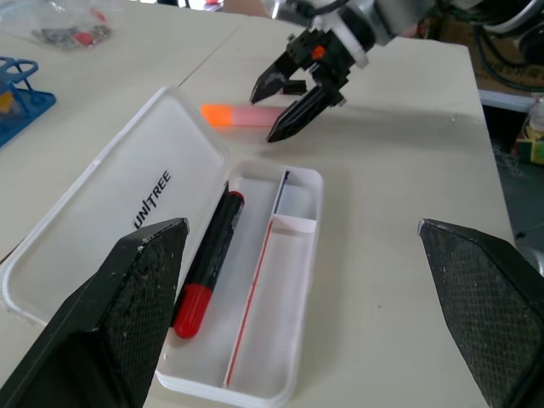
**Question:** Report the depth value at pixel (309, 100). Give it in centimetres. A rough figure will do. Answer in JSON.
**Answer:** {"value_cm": 33}

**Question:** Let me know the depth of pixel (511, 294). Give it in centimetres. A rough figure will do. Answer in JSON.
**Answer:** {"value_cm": 6}

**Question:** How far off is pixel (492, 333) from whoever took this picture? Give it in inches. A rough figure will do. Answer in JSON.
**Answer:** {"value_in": 3}

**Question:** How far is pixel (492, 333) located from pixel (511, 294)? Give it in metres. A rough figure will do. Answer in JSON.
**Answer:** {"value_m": 0.01}

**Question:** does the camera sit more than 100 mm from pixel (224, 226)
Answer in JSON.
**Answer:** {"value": true}

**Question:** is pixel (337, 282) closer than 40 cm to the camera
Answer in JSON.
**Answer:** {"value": true}

